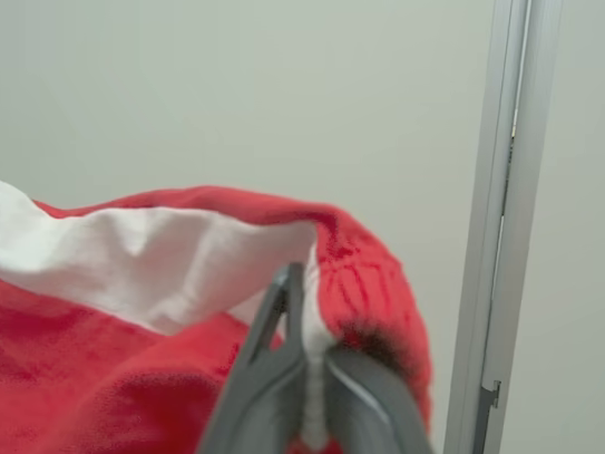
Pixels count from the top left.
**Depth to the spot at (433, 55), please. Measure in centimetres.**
Somewhere near 65.1 cm.

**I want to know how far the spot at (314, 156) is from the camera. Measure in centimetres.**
Estimated at 72.6 cm.

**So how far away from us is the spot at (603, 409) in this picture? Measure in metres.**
It's 0.592 m away.

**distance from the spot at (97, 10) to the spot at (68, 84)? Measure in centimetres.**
Straight line: 12.7 cm.

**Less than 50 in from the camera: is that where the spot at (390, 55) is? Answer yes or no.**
yes

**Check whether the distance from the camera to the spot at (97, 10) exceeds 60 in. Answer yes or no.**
no

